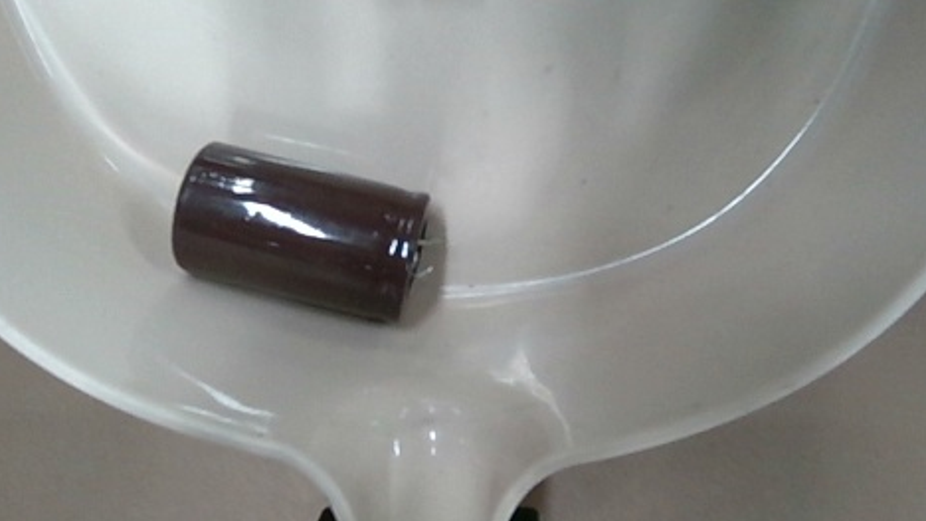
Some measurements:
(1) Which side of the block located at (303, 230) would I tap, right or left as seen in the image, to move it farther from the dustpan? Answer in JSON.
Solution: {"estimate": "right"}
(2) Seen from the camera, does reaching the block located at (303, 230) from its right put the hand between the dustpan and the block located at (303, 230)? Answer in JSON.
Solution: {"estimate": "yes"}
